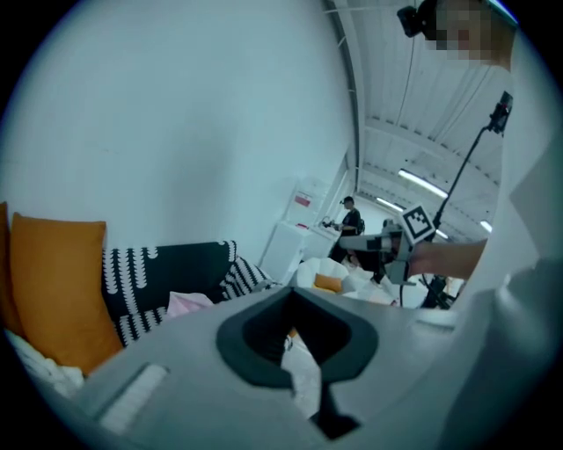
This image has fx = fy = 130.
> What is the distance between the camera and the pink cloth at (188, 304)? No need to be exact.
~0.4 metres
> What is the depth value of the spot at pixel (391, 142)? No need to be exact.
~2.0 metres
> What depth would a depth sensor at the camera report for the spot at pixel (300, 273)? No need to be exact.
~1.6 metres
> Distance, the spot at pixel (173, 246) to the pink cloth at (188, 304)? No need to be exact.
~0.3 metres
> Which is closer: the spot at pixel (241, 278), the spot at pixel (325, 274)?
The spot at pixel (241, 278)
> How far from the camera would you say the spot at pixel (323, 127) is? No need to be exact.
~1.2 metres
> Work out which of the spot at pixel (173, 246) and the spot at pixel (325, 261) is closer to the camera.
The spot at pixel (173, 246)
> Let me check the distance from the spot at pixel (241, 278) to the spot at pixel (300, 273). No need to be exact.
~1.0 metres
